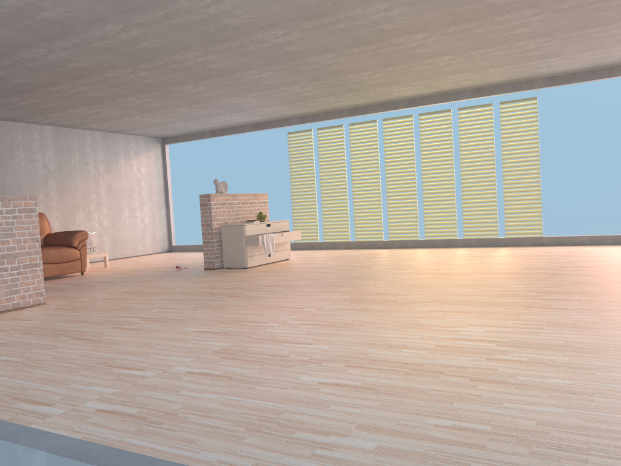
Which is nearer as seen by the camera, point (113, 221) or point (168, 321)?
point (168, 321)

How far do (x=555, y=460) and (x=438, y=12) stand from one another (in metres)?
4.24

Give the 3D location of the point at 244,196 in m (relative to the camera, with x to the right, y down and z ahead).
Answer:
(-0.99, -0.54, 8.10)

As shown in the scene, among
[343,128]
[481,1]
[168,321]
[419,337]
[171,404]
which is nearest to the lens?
[171,404]

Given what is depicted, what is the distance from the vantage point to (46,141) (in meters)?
9.28

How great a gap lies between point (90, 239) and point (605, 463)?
28.3 ft

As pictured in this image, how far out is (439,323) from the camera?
11.2 feet

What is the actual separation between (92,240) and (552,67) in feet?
24.5

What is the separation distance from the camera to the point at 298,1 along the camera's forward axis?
4398 millimetres

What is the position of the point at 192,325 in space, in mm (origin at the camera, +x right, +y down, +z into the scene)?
(-837, 656, 3816)

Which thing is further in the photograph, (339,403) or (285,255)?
(285,255)

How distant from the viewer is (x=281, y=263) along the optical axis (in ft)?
25.6

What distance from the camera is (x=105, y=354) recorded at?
10.3 feet

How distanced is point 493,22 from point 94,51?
3957 mm

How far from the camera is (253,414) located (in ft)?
6.81

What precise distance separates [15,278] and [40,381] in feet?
8.88

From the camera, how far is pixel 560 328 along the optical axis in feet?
10.2

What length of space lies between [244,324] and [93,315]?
4.98 ft

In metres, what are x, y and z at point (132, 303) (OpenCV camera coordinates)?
(-1.65, 0.65, 4.99)

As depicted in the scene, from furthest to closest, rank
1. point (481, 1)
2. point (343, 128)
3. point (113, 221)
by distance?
point (113, 221) > point (343, 128) > point (481, 1)

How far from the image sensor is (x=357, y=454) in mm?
1690

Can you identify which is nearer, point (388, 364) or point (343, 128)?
point (388, 364)

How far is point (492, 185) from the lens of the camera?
8361mm
